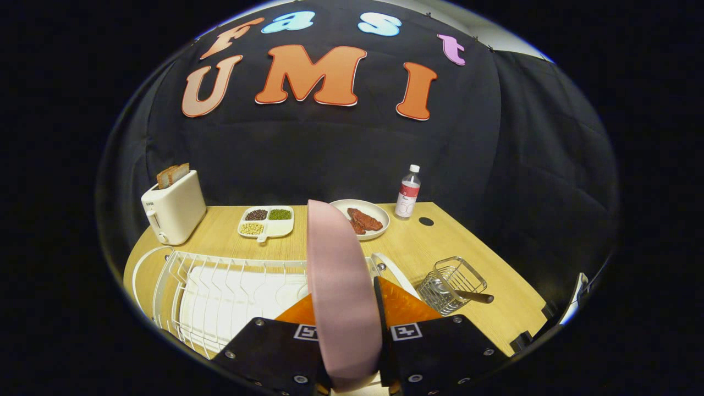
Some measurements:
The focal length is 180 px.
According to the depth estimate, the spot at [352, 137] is 57 cm from the camera.
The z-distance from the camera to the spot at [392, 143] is 61 cm.
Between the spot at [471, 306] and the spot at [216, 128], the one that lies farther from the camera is the spot at [216, 128].
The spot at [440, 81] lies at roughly 50 cm from the camera.
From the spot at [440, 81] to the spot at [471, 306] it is 86 cm.
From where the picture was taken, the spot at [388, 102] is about 52 cm away.
